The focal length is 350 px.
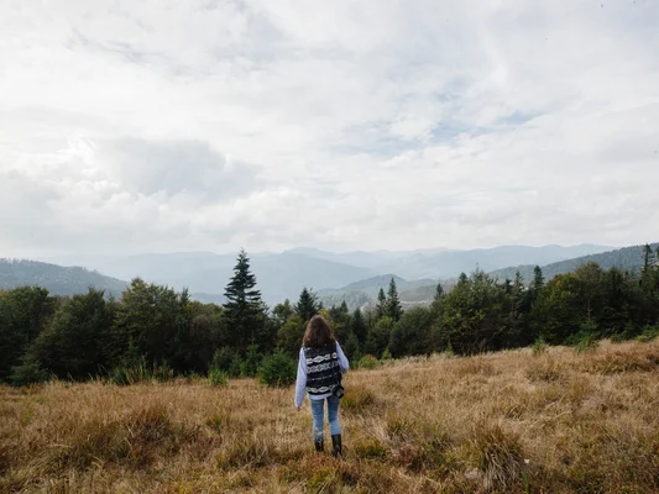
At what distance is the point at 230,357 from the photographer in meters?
34.3

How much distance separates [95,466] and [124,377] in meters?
8.92

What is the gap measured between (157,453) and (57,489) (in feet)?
3.95

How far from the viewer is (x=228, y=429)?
5.72 metres

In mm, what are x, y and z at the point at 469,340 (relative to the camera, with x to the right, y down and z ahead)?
(15065, 10091, 36493)

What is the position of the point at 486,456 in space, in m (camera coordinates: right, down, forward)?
(1.78, 2.37, 3.82)

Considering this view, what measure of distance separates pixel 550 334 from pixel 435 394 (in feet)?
181

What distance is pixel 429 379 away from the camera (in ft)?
27.5

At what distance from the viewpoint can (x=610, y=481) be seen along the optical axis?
133 inches

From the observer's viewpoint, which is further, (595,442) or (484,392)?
(484,392)

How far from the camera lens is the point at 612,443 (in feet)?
12.7

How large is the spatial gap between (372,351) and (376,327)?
728 cm

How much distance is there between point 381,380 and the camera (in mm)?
9131

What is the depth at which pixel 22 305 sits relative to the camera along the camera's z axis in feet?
151

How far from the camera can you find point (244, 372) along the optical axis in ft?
74.5

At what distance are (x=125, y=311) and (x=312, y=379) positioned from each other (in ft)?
140

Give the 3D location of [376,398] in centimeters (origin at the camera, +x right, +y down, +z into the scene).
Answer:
(98, 315, 712)

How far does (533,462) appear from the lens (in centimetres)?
376

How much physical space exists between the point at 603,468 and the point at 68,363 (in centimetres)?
4611

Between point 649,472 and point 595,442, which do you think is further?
point 595,442

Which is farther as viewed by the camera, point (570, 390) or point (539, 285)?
point (539, 285)

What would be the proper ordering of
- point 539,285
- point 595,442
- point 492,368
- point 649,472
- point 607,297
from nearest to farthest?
point 649,472 < point 595,442 < point 492,368 < point 607,297 < point 539,285

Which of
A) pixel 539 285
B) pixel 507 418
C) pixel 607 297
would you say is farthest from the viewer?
pixel 539 285
